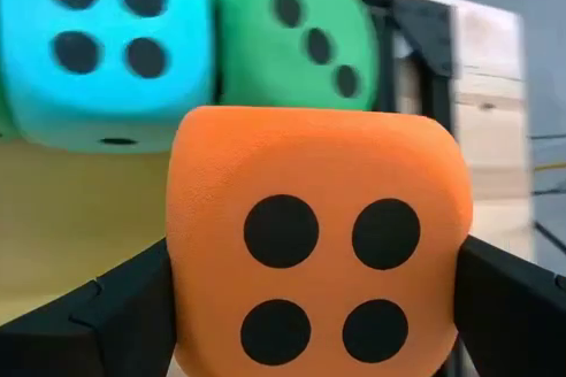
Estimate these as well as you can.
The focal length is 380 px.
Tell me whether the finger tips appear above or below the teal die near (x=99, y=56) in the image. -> below
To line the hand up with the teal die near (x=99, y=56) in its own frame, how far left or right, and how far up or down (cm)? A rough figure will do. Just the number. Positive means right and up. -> (-8, 5)
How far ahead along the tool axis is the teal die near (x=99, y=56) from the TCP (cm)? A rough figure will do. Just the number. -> 6
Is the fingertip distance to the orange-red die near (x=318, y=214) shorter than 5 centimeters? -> yes
